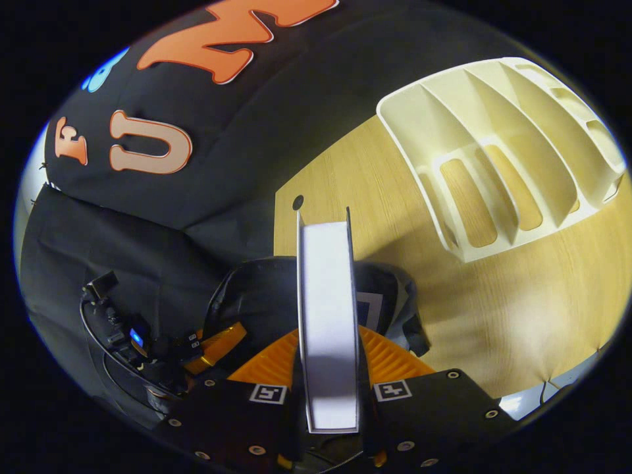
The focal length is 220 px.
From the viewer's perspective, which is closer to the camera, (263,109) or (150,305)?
(263,109)

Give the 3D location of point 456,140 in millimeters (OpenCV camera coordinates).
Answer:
(242, -194, 271)

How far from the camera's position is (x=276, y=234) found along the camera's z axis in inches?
28.58

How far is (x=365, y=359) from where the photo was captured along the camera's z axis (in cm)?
8.7

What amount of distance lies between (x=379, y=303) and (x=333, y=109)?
536mm

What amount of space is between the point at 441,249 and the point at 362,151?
35.6cm

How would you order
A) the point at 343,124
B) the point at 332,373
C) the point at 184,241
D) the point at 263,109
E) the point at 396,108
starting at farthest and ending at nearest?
the point at 184,241 > the point at 343,124 > the point at 263,109 > the point at 396,108 > the point at 332,373

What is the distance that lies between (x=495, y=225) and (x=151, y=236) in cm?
116.0

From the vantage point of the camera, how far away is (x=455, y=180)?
29.4cm

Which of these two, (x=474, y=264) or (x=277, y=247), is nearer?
(x=474, y=264)

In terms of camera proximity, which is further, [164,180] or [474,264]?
[164,180]

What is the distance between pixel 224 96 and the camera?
0.361m

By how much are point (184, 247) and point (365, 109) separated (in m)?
0.984

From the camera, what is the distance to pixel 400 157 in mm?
408

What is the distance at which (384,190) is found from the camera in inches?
16.64

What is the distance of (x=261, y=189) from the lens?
772mm

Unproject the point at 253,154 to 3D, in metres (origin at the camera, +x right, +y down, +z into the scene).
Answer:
(-0.194, -0.292, 0.591)

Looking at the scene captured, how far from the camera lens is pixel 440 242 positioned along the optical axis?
30.2cm

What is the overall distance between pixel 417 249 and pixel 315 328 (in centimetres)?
28.7

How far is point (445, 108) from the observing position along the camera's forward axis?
7.35 inches

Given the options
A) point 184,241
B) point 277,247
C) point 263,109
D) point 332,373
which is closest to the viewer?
point 332,373

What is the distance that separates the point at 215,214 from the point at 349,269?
0.884 meters

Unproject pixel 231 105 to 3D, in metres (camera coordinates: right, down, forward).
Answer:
(-0.212, -0.370, 0.395)
